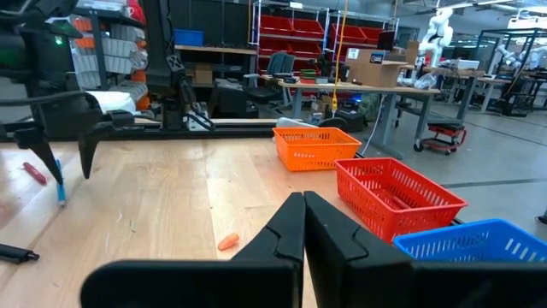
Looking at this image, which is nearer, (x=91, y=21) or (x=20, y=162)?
(x=20, y=162)

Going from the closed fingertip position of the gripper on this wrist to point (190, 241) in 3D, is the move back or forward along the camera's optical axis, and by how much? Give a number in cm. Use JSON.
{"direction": "forward", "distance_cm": 21.0}

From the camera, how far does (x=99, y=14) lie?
7.057 ft

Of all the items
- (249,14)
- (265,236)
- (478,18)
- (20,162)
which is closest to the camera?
(265,236)

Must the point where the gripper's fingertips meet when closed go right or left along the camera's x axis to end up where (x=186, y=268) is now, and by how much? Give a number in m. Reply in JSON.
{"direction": "left", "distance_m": 0.022}

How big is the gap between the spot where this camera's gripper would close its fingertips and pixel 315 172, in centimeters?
42.3

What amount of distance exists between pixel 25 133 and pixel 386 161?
51.4 centimetres

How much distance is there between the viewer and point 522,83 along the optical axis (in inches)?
199.15

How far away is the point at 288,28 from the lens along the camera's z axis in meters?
4.315

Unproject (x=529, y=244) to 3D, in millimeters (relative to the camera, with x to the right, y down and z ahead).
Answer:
(257, 89, 277)

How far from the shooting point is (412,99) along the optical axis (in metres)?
3.603

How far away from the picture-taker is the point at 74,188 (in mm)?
407

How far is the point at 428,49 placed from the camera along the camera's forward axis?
302.6 centimetres

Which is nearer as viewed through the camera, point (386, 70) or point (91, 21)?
point (91, 21)

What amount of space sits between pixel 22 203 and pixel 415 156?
11.130ft

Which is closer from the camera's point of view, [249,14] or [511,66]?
[249,14]

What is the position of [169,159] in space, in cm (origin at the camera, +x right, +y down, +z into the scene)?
(-20.3, 0.7, 53.2)

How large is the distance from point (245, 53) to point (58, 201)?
3766 millimetres

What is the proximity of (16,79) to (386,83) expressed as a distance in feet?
9.317

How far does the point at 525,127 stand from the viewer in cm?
482.1

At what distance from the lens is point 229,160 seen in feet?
1.801

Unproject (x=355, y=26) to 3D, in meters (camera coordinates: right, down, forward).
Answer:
(1.277, -2.052, 4.384)

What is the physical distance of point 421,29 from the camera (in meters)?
4.840

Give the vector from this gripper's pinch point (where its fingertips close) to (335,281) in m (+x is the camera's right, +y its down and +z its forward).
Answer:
(0.004, 0.012, -0.043)

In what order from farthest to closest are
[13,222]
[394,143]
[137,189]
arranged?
[394,143], [137,189], [13,222]

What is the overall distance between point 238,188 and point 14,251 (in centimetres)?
26.7

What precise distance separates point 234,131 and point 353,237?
624 mm
